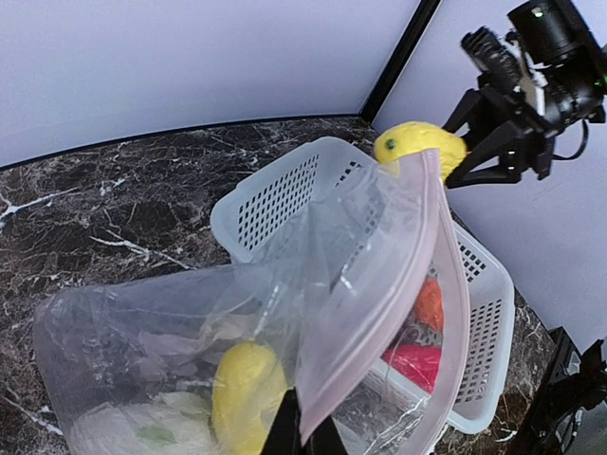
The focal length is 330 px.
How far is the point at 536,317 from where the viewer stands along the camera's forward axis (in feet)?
1.73

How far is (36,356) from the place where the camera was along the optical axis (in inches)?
9.19

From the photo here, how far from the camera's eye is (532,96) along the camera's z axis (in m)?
0.21

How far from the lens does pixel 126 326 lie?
11.67 inches

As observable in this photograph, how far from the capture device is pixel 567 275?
0.52 metres

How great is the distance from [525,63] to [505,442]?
476 millimetres

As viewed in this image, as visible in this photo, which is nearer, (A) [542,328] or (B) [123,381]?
(B) [123,381]

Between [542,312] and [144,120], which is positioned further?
[542,312]

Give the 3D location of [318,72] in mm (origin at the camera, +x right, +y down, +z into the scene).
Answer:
(48, -325, 625)

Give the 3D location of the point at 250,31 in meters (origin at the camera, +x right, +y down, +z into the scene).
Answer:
(-0.074, -0.326, 0.469)

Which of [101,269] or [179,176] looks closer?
[101,269]

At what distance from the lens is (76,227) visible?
339mm

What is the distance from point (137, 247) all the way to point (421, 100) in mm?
695

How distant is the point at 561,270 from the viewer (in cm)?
52.9

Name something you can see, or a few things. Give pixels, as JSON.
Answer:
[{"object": "zipper", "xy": [375, 313]}]

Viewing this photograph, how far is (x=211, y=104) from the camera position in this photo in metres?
0.54

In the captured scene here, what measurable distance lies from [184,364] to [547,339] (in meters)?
0.66

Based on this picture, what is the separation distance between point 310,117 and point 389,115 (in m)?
0.25
